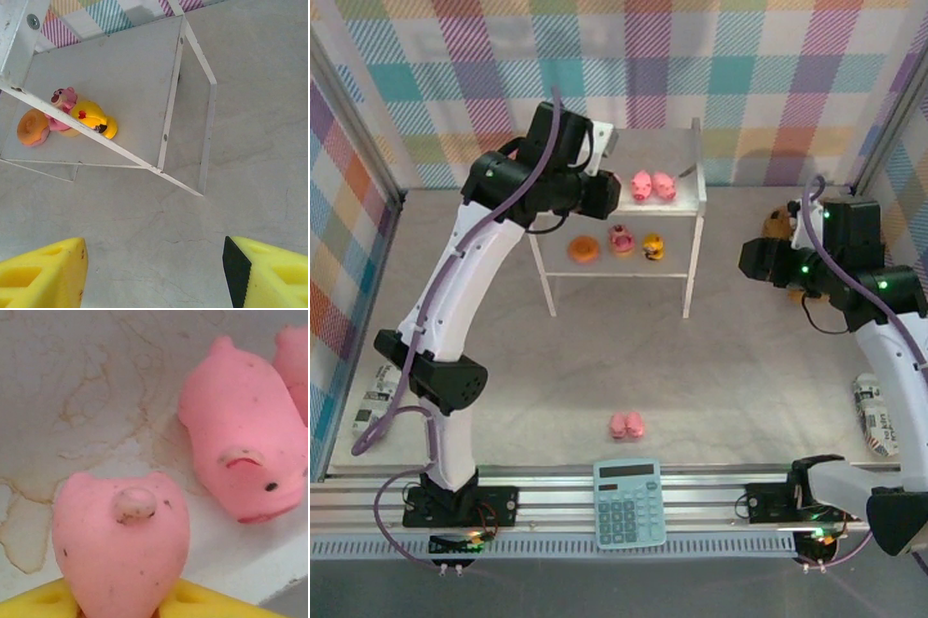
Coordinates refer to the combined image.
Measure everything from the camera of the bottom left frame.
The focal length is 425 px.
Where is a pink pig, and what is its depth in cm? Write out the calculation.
Pixel: (121, 556)
Edges: (65, 581), (177, 579)
Size in the image = √((177 - 65)² + (581 - 579)²) = 112 px
Real size ≈ 2.1 cm
Depth = focal length · real size / size in the image = 425 · 2.1 / 112 = 8.0 cm
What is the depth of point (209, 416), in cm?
10.7
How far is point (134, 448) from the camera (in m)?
0.125
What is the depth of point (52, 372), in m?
0.130
